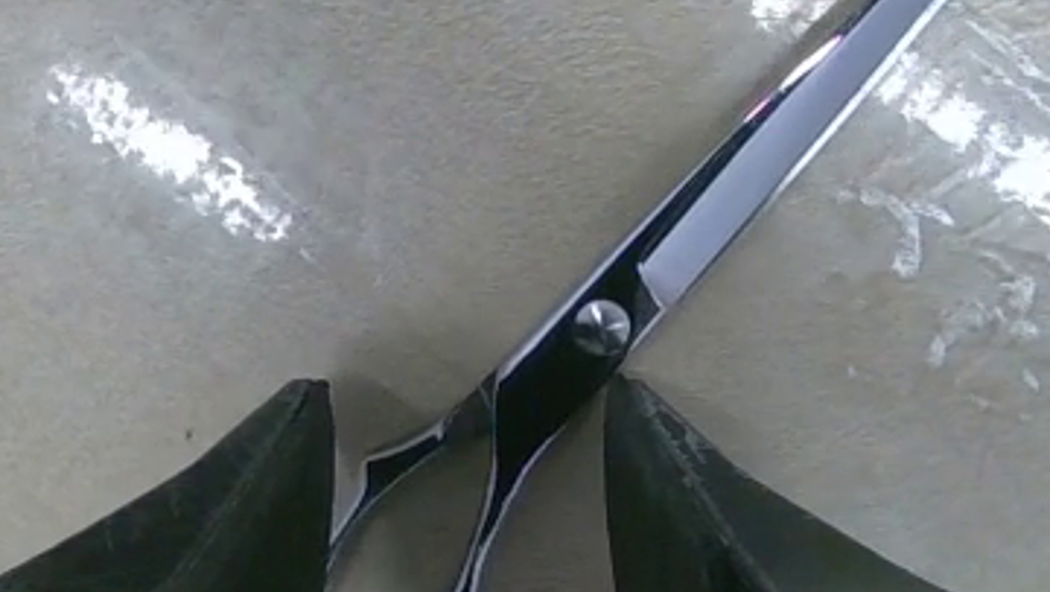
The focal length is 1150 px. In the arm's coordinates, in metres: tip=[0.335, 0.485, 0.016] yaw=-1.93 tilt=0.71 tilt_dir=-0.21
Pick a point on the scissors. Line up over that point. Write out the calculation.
Scissors: at (541, 389)
Going straight down, the gripper lands at: (470, 395)
Gap right in the picture ≈ 0.010 m
Gap up in the picture ≈ 0.002 m
Picture right, in the arm's axes = (cos(yaw), sin(yaw)) = (cos(-1.93), sin(-1.93)) = (-0.352, -0.936)
Picture up, in the arm's axes = (-sin(yaw), cos(yaw)) = (0.936, -0.352)
Move = gap right × picture right + gap up × picture up = 0.010 × (-0.352, -0.936) + 0.002 × (0.936, -0.352) = (-0.002, -0.010) m
Goal = tip + move = (0.335, 0.485) + (-0.002, -0.010) = (0.333, 0.475) m
Length of the move = √((-0.002)² + (-0.010)²) = 0.010 m
Lined up already (within 0.02 m)? 0.010 < 0.02, so yes
